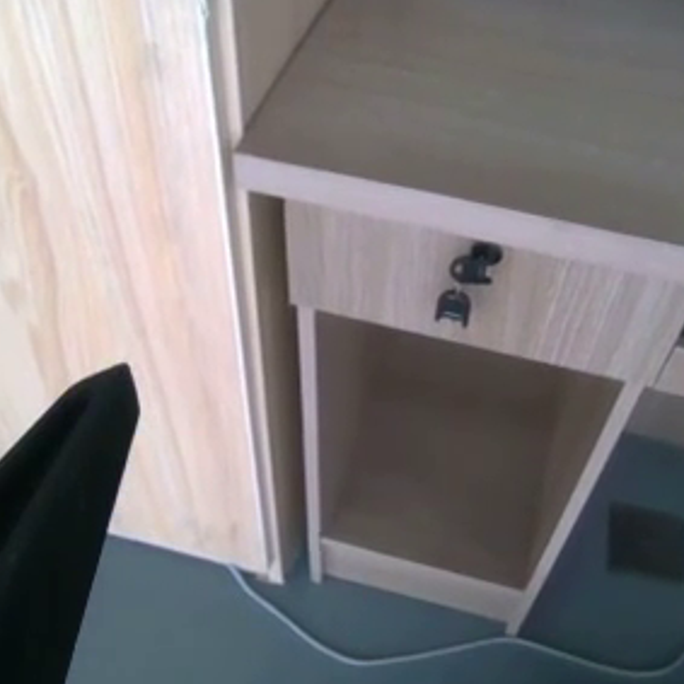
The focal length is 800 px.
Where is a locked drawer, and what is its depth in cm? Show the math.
Position in the image: (564, 312)
Endpoints: (289, 251), (652, 333)
Span in pixels = √((652 − 289)² + (333 − 251)²) = 372 px
True span ≈ 25.9 cm
Depth = focal length × true span ÷ span in pixels = 800 × 25.9 ÷ 372 = 55.7 cm
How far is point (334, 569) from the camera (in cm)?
102.7
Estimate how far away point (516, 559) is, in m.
0.95
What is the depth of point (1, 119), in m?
0.52
